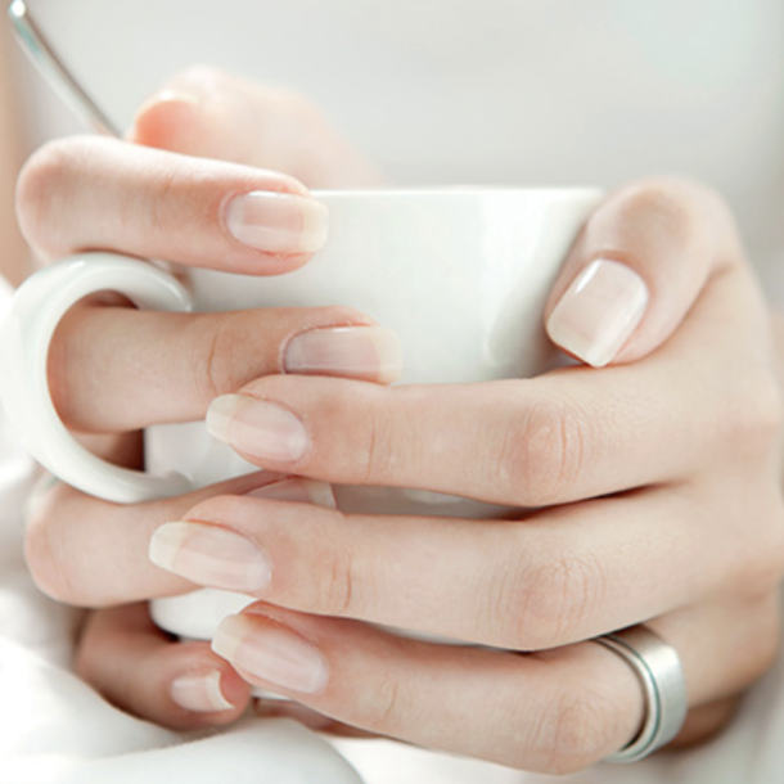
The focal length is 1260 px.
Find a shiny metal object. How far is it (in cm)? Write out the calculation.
Location: (654, 688)
Opposite edges: (643, 626), (658, 747)
Size in the image = sqrt((658 - 643)**2 + (747 - 626)**2) = 122 px
True size ~ 1.9 cm
Distance from the camera = focal length * true size / size in the image = 1260 * 1.9 / 122 = 19.6 cm
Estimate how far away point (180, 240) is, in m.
0.178
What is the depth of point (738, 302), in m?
0.215
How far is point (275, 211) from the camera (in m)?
0.171
